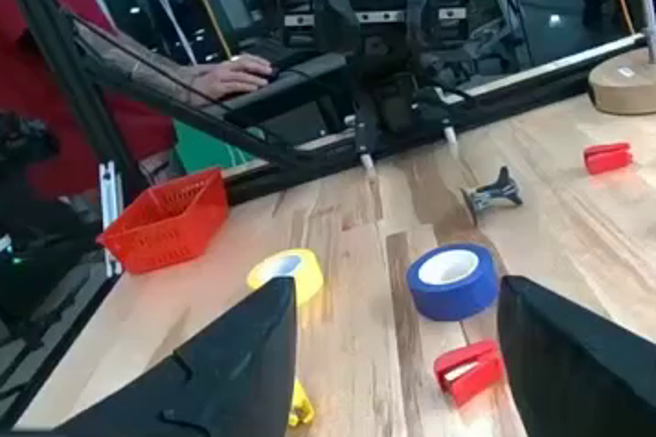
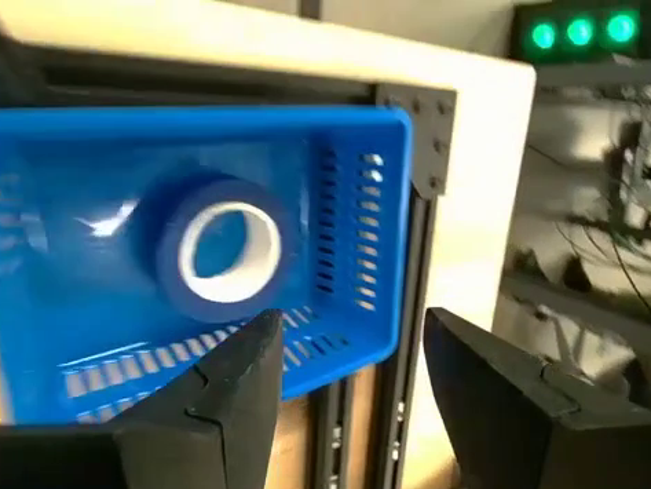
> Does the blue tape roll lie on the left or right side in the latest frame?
left
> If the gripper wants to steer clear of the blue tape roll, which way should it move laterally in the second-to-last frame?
left
